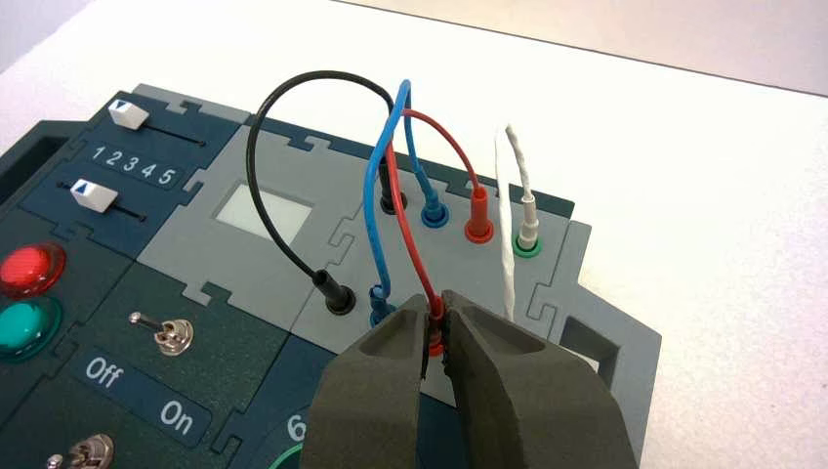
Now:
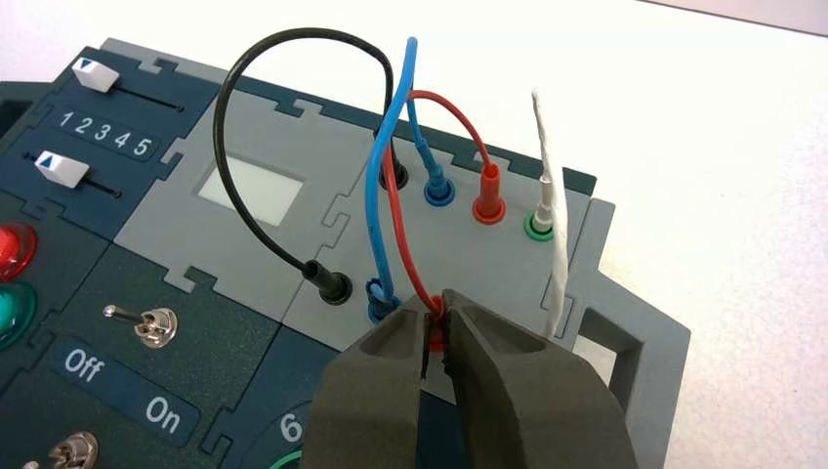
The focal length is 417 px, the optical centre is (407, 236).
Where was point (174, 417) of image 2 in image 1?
[187, 419]
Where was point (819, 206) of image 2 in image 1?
[782, 234]
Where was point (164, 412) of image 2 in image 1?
[178, 415]
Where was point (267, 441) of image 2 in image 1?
[274, 440]
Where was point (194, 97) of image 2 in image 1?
[215, 133]
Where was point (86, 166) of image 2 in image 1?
[115, 193]
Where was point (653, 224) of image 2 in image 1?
[633, 250]
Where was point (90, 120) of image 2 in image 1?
[120, 154]
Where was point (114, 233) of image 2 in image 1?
[138, 252]
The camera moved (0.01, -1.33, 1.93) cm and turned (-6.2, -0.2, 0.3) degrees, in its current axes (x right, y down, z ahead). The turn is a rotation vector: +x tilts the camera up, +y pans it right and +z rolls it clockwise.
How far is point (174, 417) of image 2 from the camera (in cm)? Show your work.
In image 1: (187, 419)
Lens distortion: small
Corrected for the turn = (187, 419) rotated by (6.2, 0.2, -0.3) degrees = (198, 368)
Shift in y = 368 − 417 = -49 px
Pixels from centre = 368 − 236 = 132 px
Depth = (focal length × move down − pixels from centre × move ahead) / shift = (417 × (-1.33) − 132 × 1.93) / (-49) = (-554.61 − 254.76) / (-49) = -809.37 / (-49) = 16.5 cm
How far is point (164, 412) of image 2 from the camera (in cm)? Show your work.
In image 1: (178, 415)
Lens distortion: small
Corrected for the turn = (178, 415) rotated by (6.2, 0.2, -0.3) degrees = (190, 365)
Shift in y = 365 − 412 = -47 px
Pixels from centre = 365 − 236 = 129 px
Depth = (focal length × move down − pixels from centre × move ahead) / shift = (417 × (-1.33) − 129 × 1.93) / (-47) = (-554.61 − 248.97) / (-47) = -803.58 / (-47) = 17.1 cm
